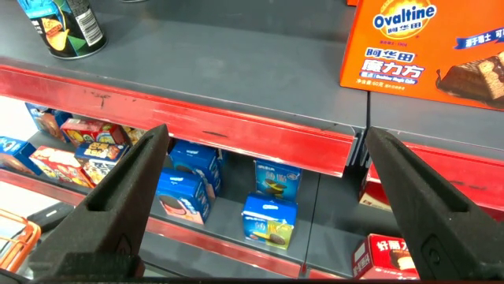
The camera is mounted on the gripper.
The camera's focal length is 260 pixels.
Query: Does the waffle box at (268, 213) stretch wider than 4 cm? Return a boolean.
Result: True
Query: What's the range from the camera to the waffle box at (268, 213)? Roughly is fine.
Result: 47 cm
